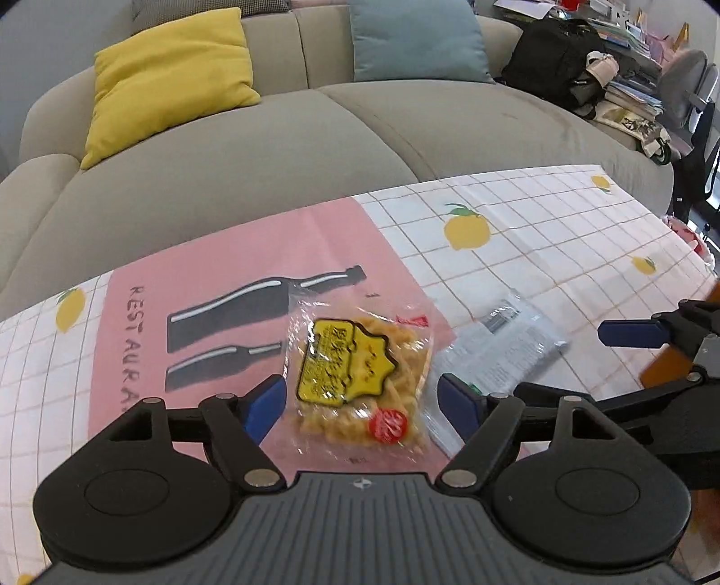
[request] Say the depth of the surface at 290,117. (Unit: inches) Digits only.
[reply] 21.7
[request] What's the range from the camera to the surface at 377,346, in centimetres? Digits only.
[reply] 19.1
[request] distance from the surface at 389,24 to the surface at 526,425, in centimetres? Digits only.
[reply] 103.0
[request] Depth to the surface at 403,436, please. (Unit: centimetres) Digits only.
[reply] 16.3
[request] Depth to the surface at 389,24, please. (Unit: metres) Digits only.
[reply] 0.708
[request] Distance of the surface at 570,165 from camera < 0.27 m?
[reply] no
